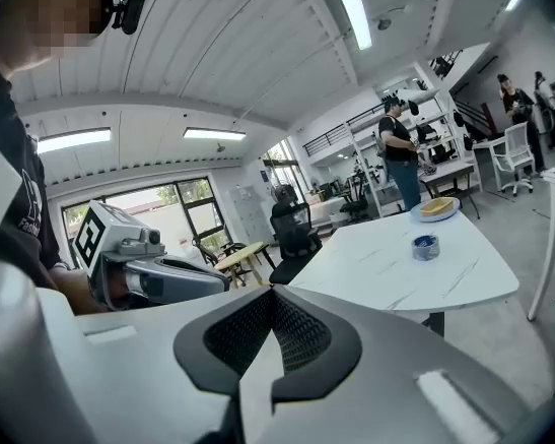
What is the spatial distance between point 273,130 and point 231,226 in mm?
2759

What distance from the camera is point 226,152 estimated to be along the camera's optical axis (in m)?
3.869

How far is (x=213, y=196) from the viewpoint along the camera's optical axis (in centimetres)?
413.6

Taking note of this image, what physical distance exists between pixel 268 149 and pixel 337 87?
7.718 feet

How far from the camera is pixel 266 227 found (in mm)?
4387

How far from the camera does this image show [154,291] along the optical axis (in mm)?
121

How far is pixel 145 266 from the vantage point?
0.129m

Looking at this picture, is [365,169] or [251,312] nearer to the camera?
[251,312]

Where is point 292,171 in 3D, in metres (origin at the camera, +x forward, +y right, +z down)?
(5.056, 0.528, -1.743)

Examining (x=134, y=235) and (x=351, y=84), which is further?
(x=351, y=84)

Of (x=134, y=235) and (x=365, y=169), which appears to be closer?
(x=134, y=235)

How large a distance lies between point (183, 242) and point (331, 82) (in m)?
4.496

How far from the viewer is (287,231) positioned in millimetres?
1783

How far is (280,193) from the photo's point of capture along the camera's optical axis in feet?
16.710

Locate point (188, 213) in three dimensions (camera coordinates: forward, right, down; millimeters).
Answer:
(3502, -2239, -181)

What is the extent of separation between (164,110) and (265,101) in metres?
1.752

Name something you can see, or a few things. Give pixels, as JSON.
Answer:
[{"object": "tape", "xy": [425, 248]}]

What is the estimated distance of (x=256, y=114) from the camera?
2.647 metres
